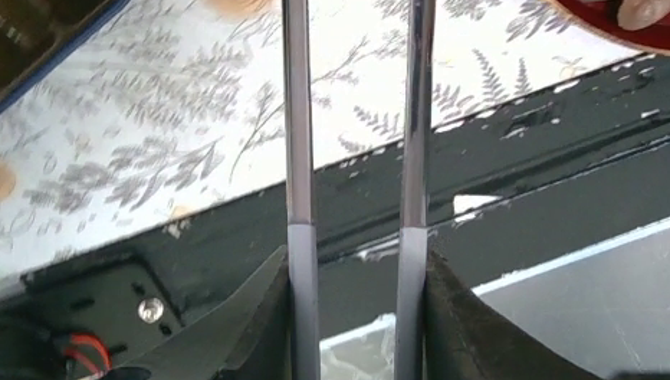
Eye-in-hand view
Find the depth of the surface at column 455, row 195. I need it in cm. Use a full sentence. -> In camera coordinates, the surface at column 455, row 195 has a depth of 38 centimetres.
By what amount is the surface at column 260, row 64 deeper than the surface at column 256, row 324, in cm? Use a full sentence. -> Relative to the surface at column 256, row 324, the surface at column 260, row 64 is further back by 23 centimetres.
Who is nearer to the camera, the surface at column 184, row 143 or the surface at column 406, row 350? Use a full sentence. -> Depth-wise, of the surface at column 184, row 143 and the surface at column 406, row 350, the nearer is the surface at column 406, row 350.
How much is the distance from the surface at column 552, row 187 to the surface at column 256, row 324, in cm? Use a full sentence. -> The Euclidean distance from the surface at column 552, row 187 to the surface at column 256, row 324 measures 32 centimetres.
Tell me how far into the scene the surface at column 532, row 66 sits, measured from the camera. I need it in cm. Use a full sentence. -> The photo places the surface at column 532, row 66 at a depth of 34 centimetres.
